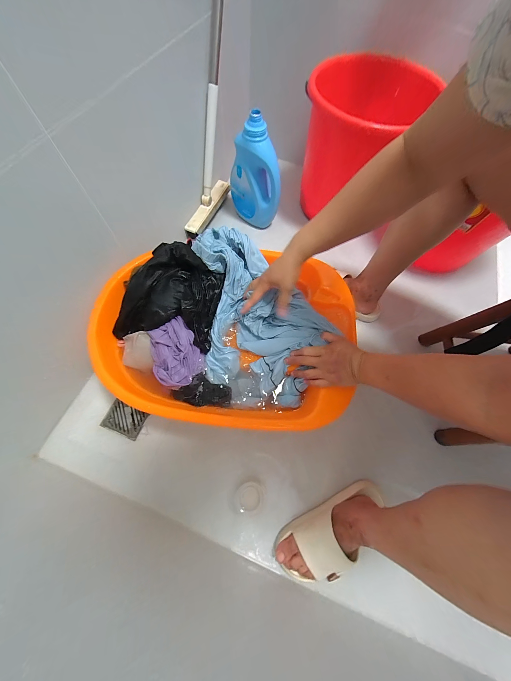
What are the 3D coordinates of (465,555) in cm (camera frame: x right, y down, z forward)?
(20.1, 20.7, 22.0)

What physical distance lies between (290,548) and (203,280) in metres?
0.556

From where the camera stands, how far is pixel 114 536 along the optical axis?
40.5 cm

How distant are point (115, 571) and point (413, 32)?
47.73 inches

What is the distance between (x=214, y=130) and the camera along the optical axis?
0.691 m

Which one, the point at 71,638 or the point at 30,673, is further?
the point at 71,638

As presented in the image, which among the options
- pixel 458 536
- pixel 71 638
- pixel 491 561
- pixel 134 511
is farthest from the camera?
pixel 134 511

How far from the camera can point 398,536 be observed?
1.003ft

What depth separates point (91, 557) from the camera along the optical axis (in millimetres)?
371

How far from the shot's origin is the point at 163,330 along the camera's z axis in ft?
1.628

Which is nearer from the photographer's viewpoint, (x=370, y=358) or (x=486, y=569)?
(x=486, y=569)

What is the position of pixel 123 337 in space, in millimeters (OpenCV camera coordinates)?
(-287, -8, 500)

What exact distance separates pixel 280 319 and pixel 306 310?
0.060 m

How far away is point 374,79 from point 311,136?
0.191 meters

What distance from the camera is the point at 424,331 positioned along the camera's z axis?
0.690 meters

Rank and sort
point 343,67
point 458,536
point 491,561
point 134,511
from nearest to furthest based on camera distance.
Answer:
point 491,561, point 458,536, point 134,511, point 343,67

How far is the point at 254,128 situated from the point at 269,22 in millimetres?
347

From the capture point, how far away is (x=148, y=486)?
0.477 meters

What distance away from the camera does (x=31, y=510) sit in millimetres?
409

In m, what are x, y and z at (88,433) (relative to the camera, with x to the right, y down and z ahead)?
(-0.376, 0.210, 0.516)

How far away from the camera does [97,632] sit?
0.287m

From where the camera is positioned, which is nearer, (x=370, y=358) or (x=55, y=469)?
(x=370, y=358)

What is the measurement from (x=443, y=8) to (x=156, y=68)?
2.029ft
